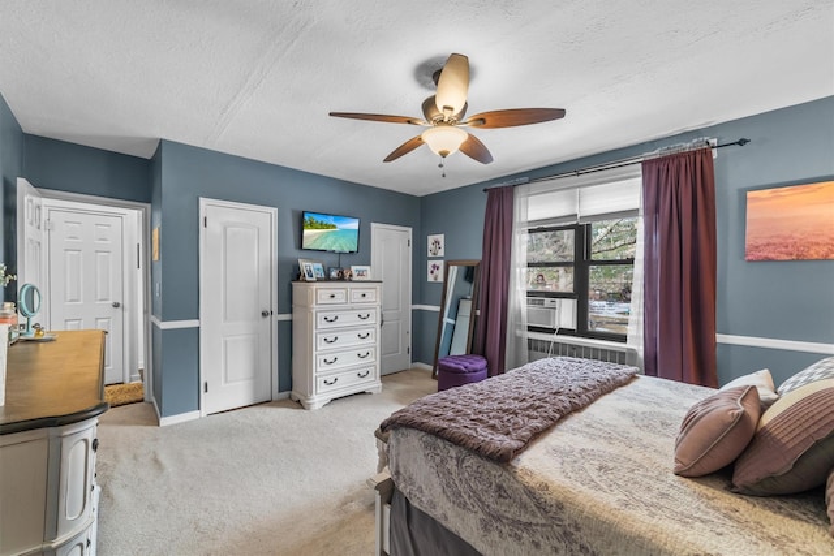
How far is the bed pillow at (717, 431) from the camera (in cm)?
106.3
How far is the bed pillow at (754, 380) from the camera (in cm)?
142.0
